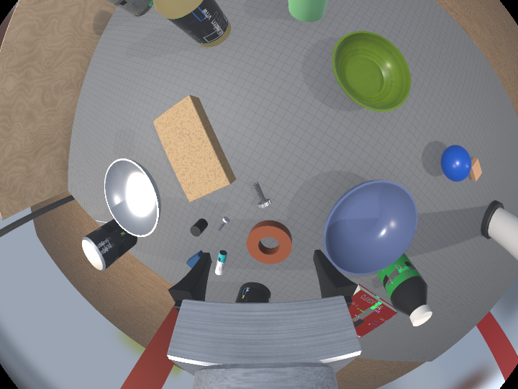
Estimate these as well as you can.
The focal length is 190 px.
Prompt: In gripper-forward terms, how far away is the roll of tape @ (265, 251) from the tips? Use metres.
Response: About 0.105 metres, forward only.

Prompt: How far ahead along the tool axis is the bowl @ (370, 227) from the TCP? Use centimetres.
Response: The bowl @ (370, 227) is 9.4 centimetres ahead.

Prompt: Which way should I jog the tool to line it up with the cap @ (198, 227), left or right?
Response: Left for the cap @ (198, 227).

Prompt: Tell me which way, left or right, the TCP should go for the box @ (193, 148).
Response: Left, judging by the image.

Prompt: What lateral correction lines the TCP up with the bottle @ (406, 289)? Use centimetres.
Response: Close to 19.2 centimetres to the right.

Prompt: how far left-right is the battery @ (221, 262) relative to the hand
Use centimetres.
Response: I'd say 6.7 centimetres to the left.

